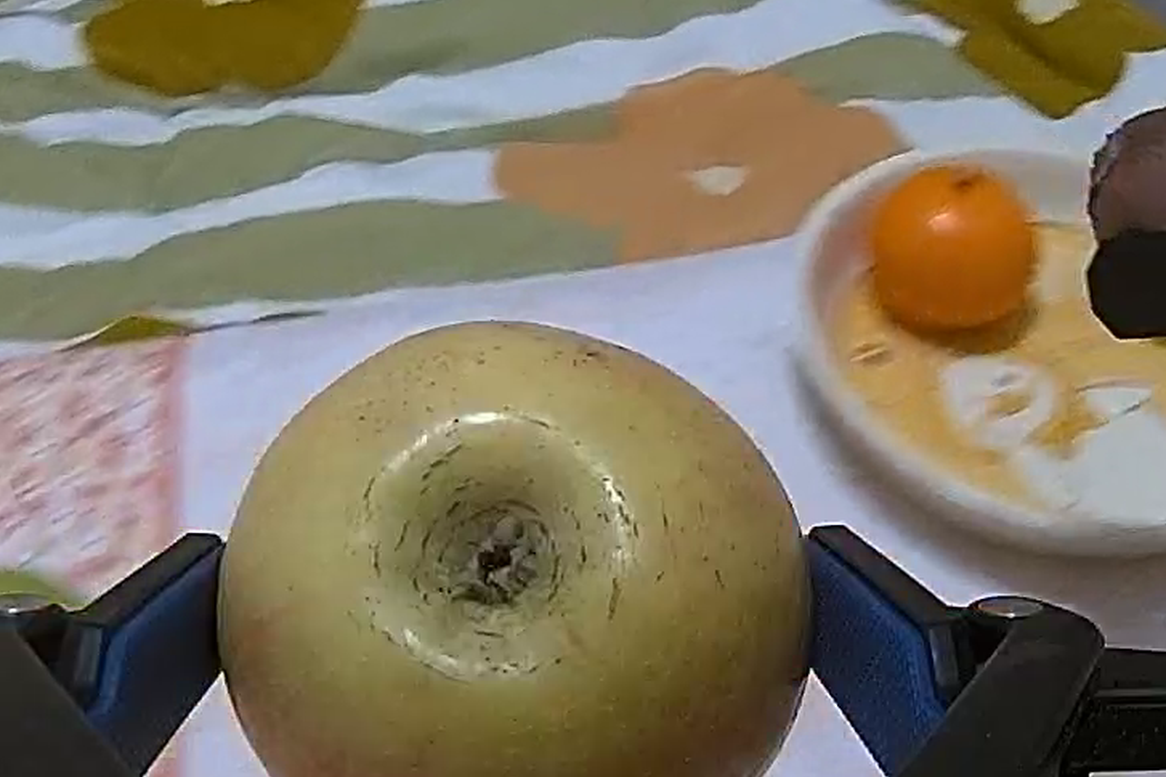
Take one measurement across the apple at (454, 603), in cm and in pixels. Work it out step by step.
Real size ~ 6.4 cm
Endpoints: (218, 603), (809, 603)
Apparent size = 809 - 218 = 591 px
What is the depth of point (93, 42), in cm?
98.0
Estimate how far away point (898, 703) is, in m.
0.107
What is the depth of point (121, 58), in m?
0.963
